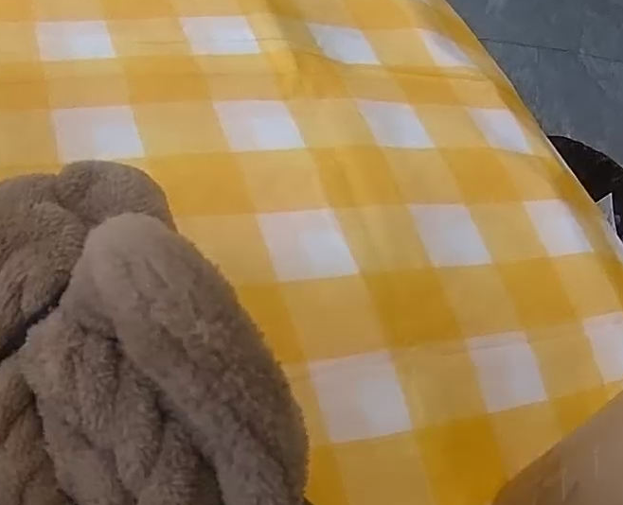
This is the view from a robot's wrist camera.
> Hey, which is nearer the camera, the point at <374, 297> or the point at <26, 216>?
The point at <26, 216>
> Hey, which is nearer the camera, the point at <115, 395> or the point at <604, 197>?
The point at <115, 395>
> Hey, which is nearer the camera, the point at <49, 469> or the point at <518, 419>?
The point at <49, 469>
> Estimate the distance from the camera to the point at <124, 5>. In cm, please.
Approx. 27.6 cm
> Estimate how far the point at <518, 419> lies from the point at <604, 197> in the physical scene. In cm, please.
Approx. 49.5 cm
